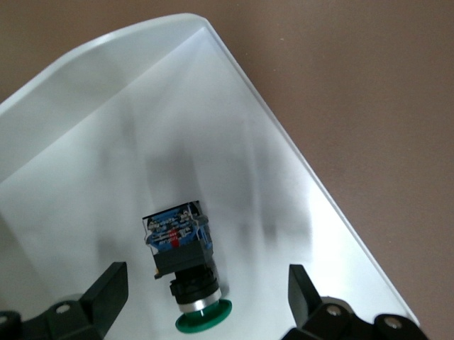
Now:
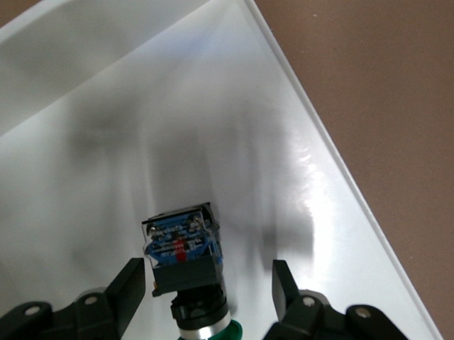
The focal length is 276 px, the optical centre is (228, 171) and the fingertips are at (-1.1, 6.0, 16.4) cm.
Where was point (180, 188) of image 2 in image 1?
[175, 192]
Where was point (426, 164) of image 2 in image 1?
[393, 156]
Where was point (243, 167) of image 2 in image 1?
[226, 172]
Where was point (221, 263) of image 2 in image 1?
[210, 249]
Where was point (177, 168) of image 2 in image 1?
[171, 176]
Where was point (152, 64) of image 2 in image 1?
[142, 94]
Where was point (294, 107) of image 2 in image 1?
[263, 120]
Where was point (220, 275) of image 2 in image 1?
[209, 258]
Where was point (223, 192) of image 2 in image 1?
[210, 191]
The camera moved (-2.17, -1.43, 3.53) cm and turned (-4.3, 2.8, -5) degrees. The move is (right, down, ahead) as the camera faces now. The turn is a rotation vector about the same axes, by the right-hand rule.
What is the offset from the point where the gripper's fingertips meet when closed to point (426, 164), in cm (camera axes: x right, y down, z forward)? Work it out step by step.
Match in image 1: (393, 156)
Lens distortion: small
Corrected for the turn = (393, 156) rotated by (4.3, -2.8, 5) degrees = (377, 149)
Shift in x = 377 - 426 = -49 px
Pixels from centre = 377 - 228 = 149 px
Depth = (focal length × move right - pixels from centre × move ahead) / shift = (276 × (-2.17) - 149 × 3.53) / (-49) = (-598.92 - 525.97) / (-49) = -1124.89 / (-49) = 23.0 cm
Right of the camera ≈ 16.8 cm
Down from the camera ≈ -0.5 cm
Offset = (right, down, depth) - fingertips = (16.8, -0.5, 23.0) - (-1.1, 6.0, 16.4) = (17.9, -6.5, 6.6) cm
Between the fingers? no
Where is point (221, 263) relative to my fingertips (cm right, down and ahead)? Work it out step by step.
Match in image 1: (210, 249)
Lens distortion: small
Corrected for the turn = (210, 249) rotated by (4.3, -2.8, 5) degrees = (191, 225)
Shift in y = 225 - 263 = -38 px
Pixels from centre = 225 - 171 = 54 px
Depth = (focal length × move down - pixels from centre × move ahead) / shift = (276 × (-1.43) - 54 × 3.53) / (-38) = (-394.68 - 190.62) / (-38) = -585.3 / (-38) = 15.4 cm
Right of the camera = (x - centre x) × depth / focal length = (221 - 228) × 15.4 / 276 = -0.4 cm
Down from the camera = (y - centre y) × depth / focal length = (263 - 171) × 15.4 / 276 = 5.1 cm
Offset = (right, down, depth) - fingertips = (-0.4, 5.1, 15.4) - (-1.1, 6.0, 16.4) = (0.7, -0.9, -1.0) cm
Between the fingers? yes
